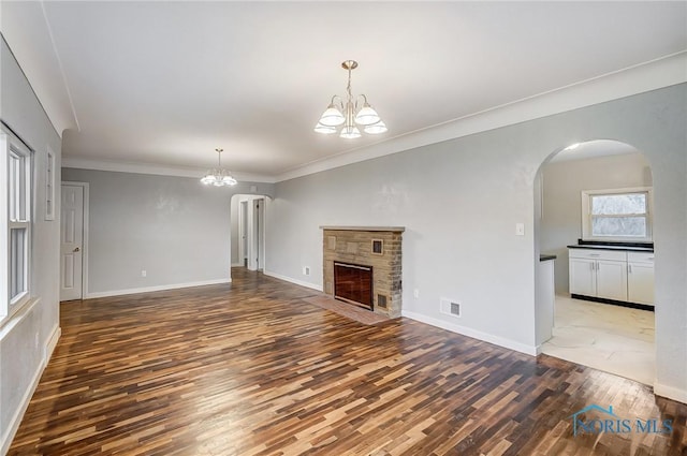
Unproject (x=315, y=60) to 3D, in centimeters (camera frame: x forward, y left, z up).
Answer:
(248, 21, 126)

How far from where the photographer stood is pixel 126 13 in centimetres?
191

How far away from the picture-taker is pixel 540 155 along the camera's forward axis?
332cm

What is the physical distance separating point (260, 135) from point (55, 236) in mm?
2652

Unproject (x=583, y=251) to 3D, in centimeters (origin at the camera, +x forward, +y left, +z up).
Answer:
(569, -414, -41)

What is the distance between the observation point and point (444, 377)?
288 centimetres

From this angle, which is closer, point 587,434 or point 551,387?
point 587,434

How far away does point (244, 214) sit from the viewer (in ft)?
33.8

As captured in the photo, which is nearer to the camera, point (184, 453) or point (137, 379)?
point (184, 453)

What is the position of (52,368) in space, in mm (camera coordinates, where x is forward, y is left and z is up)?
(3039, 2685, -1296)

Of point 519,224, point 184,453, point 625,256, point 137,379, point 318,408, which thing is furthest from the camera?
point 625,256

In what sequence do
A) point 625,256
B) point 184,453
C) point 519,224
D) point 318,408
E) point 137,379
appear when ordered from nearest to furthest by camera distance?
point 184,453, point 318,408, point 137,379, point 519,224, point 625,256

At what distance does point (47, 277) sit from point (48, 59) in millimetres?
2079

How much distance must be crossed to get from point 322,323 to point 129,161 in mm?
4895

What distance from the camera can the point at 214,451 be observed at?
1944 millimetres

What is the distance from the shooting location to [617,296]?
524 centimetres

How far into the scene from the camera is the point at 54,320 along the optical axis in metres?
3.71

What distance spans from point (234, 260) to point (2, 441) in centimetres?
871

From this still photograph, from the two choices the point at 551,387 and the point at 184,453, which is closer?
the point at 184,453

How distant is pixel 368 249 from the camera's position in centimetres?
515

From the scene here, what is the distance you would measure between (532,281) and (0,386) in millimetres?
4195

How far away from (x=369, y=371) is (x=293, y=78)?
264 centimetres

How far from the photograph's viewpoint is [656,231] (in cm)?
262
